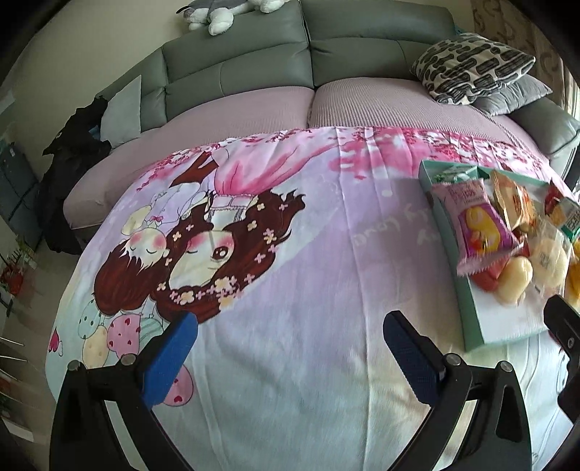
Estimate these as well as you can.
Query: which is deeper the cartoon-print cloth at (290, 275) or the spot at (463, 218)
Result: The cartoon-print cloth at (290, 275).
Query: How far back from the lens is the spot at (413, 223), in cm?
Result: About 21.1cm.
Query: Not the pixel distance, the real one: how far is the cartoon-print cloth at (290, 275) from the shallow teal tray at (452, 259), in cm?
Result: About 15.5cm.
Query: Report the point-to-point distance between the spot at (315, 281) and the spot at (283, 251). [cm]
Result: About 4.7cm.
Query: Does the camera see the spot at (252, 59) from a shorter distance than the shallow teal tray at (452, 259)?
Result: No.
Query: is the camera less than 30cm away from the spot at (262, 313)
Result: Yes.
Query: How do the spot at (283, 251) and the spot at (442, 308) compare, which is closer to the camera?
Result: The spot at (442, 308).
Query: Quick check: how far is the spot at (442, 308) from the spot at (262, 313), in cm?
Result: About 15.6cm.
